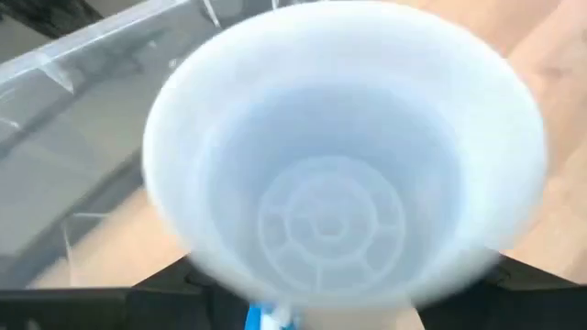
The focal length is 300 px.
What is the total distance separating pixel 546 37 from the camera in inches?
11.79

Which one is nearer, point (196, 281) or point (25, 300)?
point (25, 300)

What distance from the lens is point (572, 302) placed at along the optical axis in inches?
1.70

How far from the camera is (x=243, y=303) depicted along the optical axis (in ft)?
0.279

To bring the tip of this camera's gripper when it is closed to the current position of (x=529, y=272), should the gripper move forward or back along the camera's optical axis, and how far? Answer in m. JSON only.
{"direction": "back", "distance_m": 0.050}

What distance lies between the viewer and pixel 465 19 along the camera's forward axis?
317mm

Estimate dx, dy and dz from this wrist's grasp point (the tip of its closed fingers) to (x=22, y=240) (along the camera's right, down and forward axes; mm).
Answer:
(-280, 53, 180)

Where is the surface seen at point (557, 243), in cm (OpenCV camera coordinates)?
(21.2, 6.1, 23.8)

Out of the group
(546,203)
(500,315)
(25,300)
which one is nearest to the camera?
(25,300)

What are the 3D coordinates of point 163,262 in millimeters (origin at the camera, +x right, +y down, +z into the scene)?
(-120, 86, 269)

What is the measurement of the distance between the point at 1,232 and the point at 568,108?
1.820 feet

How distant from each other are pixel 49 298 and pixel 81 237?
1.027 ft

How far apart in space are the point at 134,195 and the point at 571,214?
39.3cm

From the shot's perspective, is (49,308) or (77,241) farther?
(77,241)

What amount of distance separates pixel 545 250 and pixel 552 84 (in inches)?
6.30

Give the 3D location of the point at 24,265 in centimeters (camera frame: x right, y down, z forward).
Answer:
(-26.4, 9.5, 28.5)

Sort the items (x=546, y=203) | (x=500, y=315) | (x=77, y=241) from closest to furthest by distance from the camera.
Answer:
(x=500, y=315)
(x=546, y=203)
(x=77, y=241)

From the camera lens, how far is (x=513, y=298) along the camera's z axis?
0.053m

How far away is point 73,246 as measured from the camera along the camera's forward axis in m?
0.284

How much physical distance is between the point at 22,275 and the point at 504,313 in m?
0.387

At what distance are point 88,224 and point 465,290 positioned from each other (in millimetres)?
330

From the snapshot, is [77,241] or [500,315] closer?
[500,315]

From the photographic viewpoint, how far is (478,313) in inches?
2.45

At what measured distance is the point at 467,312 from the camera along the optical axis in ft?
0.216

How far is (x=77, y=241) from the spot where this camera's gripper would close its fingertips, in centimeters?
28.8

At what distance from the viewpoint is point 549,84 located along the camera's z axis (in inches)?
11.11

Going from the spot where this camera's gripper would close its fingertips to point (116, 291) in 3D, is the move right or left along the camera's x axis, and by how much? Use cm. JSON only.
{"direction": "left", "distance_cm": 3.2}
